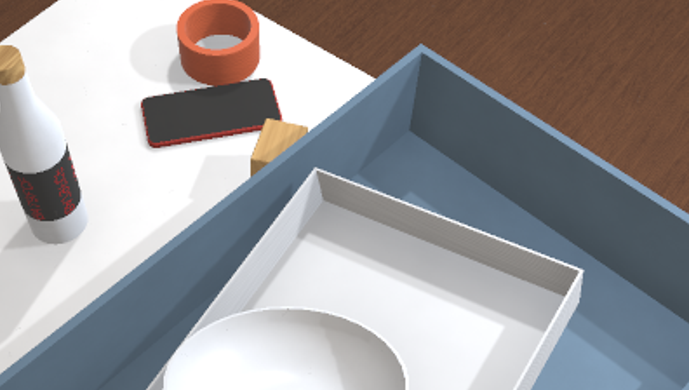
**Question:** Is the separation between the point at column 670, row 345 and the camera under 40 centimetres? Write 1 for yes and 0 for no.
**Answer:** 0

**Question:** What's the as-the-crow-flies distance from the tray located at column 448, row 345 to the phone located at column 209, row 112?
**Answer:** It's about 40.7 centimetres.

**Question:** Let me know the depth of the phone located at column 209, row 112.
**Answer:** Around 103.7 centimetres.

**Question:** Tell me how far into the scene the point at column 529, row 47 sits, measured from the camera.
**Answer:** About 247.2 centimetres.

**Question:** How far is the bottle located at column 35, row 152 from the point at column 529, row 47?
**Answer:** 184.7 centimetres or so.

